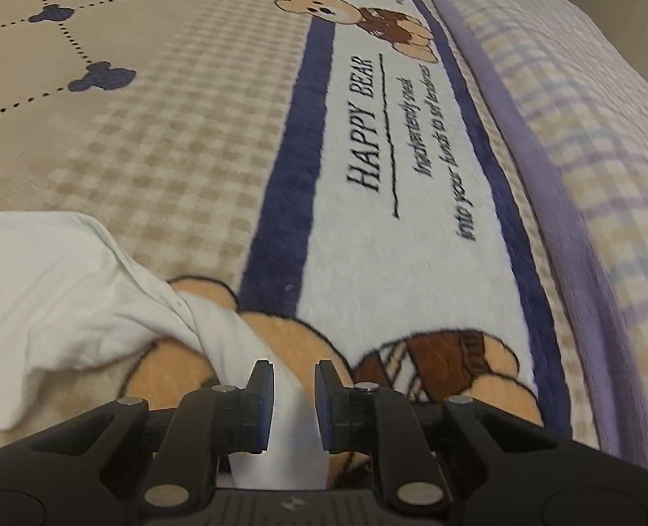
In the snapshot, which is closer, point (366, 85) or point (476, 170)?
point (476, 170)

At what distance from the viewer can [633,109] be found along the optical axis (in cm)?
48.9

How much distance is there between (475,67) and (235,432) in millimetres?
593

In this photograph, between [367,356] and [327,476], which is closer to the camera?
[327,476]

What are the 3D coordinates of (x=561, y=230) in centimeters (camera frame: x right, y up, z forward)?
(19.7, 2.7, 31.6)

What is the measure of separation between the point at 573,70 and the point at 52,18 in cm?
66.8

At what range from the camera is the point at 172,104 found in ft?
1.040

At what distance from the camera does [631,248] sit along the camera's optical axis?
262mm

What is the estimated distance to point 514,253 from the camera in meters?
0.306

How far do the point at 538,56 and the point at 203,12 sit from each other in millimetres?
434

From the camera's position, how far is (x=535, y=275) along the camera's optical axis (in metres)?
0.298

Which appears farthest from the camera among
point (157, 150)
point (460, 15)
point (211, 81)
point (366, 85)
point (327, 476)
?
point (460, 15)

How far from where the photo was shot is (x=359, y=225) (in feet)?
0.924

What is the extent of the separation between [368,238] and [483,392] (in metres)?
0.120

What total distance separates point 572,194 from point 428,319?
0.200 metres

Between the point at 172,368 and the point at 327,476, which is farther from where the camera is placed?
the point at 172,368

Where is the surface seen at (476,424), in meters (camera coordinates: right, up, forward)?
(0.032, -0.033, 0.080)

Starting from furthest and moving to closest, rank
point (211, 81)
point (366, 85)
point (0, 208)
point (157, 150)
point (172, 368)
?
point (366, 85) > point (211, 81) > point (157, 150) > point (0, 208) > point (172, 368)

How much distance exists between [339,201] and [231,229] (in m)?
0.080

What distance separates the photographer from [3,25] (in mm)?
360

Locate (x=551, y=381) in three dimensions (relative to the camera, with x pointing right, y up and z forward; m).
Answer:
(0.145, -0.074, 0.237)

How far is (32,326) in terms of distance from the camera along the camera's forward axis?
0.585 ft

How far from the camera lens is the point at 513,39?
51.0 cm
